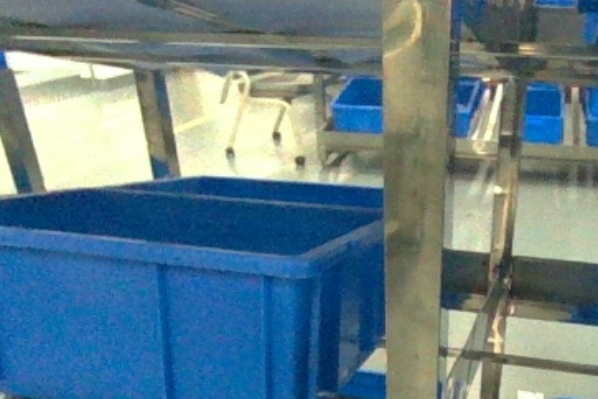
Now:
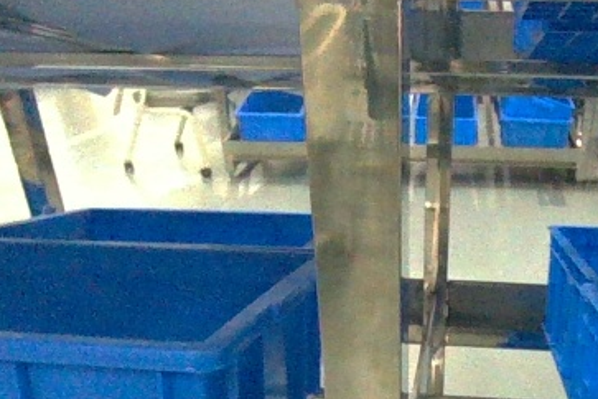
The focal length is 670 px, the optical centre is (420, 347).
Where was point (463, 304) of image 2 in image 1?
[527, 280]
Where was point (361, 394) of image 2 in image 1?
[411, 280]
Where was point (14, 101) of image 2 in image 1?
[148, 82]
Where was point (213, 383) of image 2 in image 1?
[301, 288]
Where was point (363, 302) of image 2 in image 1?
[416, 207]
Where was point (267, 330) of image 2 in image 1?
[346, 261]
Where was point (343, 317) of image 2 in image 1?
[401, 218]
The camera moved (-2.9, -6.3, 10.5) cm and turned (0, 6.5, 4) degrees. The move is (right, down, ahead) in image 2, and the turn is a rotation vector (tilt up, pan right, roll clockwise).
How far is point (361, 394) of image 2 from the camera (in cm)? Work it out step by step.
Match in image 1: (411, 280)
Lens distortion: small
Without the rotation = (411, 280) rotated by (0, -6.5, -4) degrees = (330, 283)
Shift in y = 283 − 394 = -111 px
Pixels from centre = 283 − 347 = -64 px
Depth = (focal length × move down − pixels from centre × move ahead) ÷ shift = (670 × (-6.3) − (-64) × 10.5) ÷ (-111) = (-4221 − (-672)) ÷ (-111) = -3549 ÷ (-111) = 32.0 cm
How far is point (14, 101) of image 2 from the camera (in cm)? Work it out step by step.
Match in image 1: (148, 82)
Lens distortion: small
Without the rotation = (148, 82) rotated by (0, -6.5, -4) degrees = (35, 90)
Shift in x = 35 − 14 = 21 px
Pixels from centre = 35 − 420 = -385 px
Depth = (focal length × move right − pixels from centre × move ahead) ÷ shift = (670 × (-2.9) − (-385) × 10.5) ÷ 21 = (-1943 − (-4042.5)) ÷ 21 = 2099.5 ÷ 21 = 100.0 cm
